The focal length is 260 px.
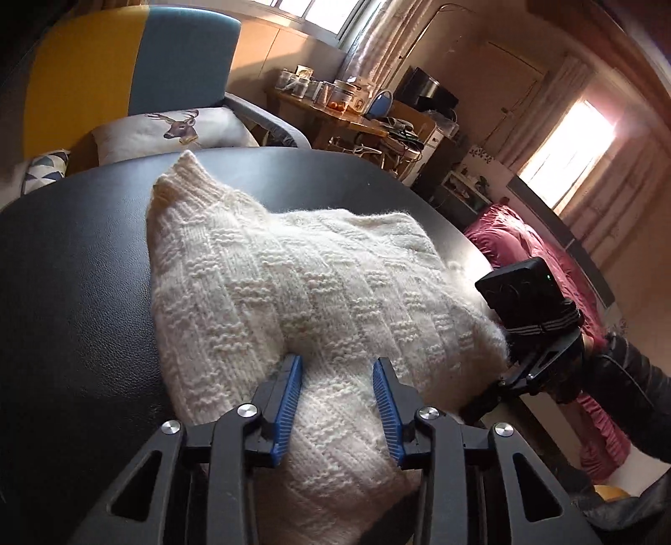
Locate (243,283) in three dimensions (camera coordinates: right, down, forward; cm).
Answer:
(-4.2, -0.5, 11.5)

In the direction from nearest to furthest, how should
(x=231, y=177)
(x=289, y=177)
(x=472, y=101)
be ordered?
(x=231, y=177) < (x=289, y=177) < (x=472, y=101)

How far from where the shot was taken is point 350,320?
12.7 centimetres

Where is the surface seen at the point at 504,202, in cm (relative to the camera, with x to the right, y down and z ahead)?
(171.9, -92.8, 207.8)

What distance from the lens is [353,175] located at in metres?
0.53

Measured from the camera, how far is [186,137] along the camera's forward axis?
1.692 feet

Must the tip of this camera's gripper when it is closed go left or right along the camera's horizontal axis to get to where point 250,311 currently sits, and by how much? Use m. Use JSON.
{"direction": "left", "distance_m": 0.038}

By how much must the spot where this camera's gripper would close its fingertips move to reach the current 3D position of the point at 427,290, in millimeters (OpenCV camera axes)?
(58, -37, 24)

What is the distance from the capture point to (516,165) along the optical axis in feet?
6.18

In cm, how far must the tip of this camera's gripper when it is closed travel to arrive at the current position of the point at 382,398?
3.9

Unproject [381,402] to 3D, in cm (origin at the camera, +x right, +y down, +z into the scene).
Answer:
(1.9, 4.5, 9.9)

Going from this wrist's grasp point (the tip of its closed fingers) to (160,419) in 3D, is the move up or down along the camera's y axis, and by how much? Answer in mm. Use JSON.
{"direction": "down", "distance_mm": 47}

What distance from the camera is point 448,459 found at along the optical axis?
0.06m

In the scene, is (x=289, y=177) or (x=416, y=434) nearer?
(x=416, y=434)

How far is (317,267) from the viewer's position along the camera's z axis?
0.13 m

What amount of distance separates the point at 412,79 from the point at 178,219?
7.876 feet

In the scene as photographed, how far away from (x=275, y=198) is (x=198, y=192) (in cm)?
20.9

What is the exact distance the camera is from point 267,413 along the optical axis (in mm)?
77

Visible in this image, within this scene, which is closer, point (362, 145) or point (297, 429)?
point (297, 429)

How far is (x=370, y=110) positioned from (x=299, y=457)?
1.92 meters

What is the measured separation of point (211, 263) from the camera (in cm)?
11.5

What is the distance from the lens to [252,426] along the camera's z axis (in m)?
0.07

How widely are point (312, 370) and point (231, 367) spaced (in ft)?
0.12

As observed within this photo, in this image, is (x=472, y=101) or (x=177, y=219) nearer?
(x=177, y=219)

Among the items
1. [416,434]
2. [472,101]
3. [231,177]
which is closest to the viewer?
[416,434]

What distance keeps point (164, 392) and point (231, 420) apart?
0.11 metres

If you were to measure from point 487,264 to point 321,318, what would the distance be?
1.938 feet
